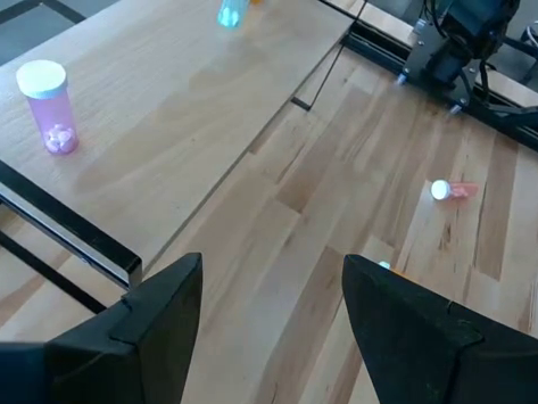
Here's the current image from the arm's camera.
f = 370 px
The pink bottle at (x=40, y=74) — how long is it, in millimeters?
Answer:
~63 mm
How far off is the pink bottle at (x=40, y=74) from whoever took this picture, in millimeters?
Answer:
~213 mm
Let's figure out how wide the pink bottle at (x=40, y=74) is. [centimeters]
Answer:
~2.2 cm
